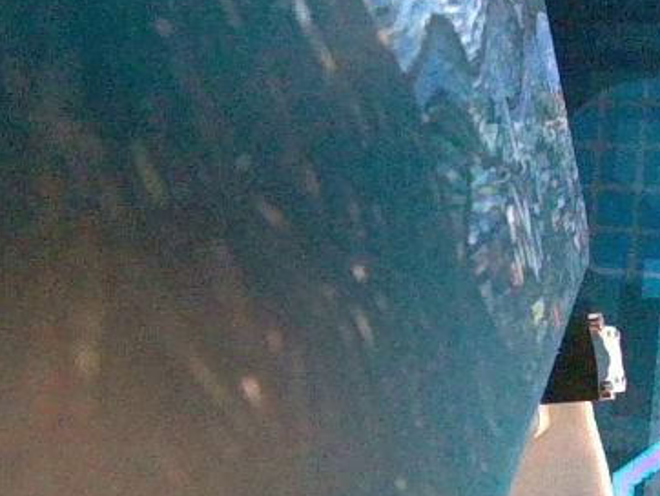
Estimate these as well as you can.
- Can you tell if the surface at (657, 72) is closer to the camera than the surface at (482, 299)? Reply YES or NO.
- NO
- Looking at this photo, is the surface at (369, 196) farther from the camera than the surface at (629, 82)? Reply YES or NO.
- NO
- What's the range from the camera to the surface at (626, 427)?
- Roughly 63.6 cm
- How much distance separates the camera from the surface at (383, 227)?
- Roughly 6.5 cm
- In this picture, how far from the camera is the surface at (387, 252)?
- Roughly 6.5 cm
